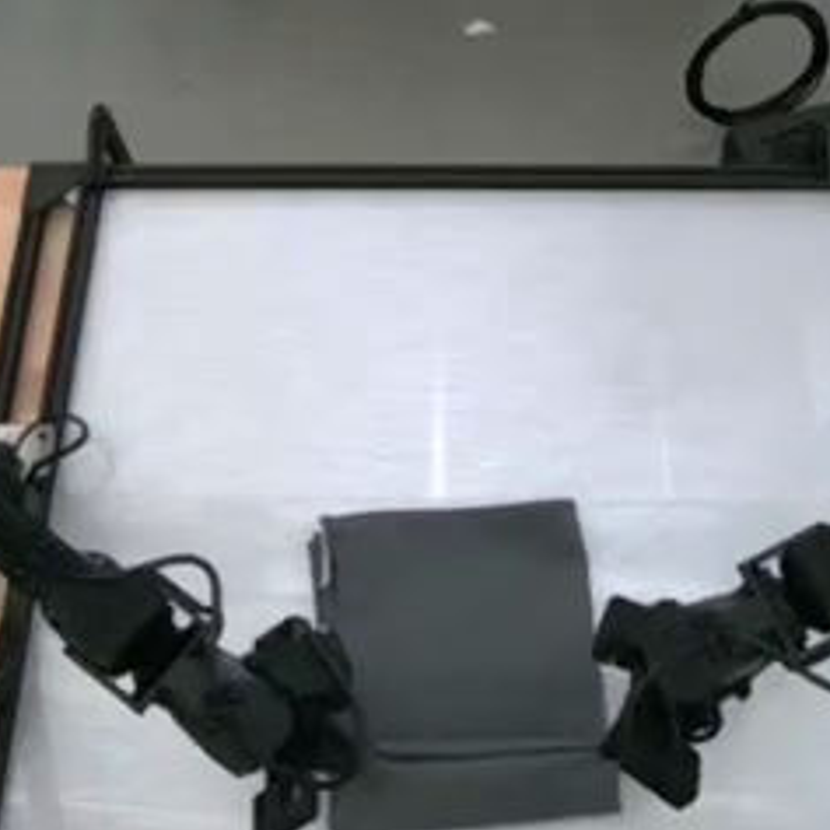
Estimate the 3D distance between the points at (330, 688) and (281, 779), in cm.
7.4
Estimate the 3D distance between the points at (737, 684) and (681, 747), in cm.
6.1
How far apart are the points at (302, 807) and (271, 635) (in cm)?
16.5
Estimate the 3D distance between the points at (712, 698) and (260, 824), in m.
0.34
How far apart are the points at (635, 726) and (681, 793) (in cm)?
5.3
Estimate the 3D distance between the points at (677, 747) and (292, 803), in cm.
27.7
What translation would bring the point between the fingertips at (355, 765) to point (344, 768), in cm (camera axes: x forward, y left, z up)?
-1.4, 0.7, 0.3
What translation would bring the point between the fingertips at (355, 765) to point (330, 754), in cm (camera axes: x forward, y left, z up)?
-4.0, 1.5, 2.4
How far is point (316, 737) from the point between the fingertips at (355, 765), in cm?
7.3
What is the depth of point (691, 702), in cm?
82.6
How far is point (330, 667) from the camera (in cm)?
82.7
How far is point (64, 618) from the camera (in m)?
0.74
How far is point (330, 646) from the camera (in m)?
0.84
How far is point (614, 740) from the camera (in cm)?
88.3
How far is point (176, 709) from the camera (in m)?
0.75
